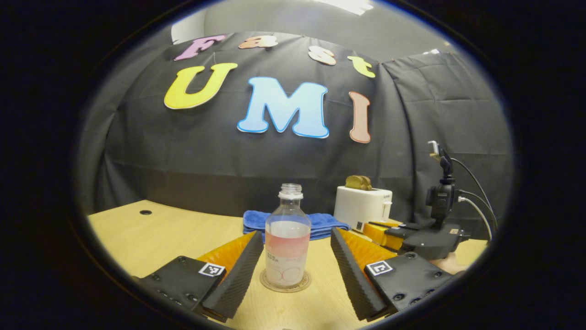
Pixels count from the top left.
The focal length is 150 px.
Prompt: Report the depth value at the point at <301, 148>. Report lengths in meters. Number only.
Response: 0.558

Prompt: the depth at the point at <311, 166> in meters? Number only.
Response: 0.565

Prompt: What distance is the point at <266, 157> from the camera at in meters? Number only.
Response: 0.530

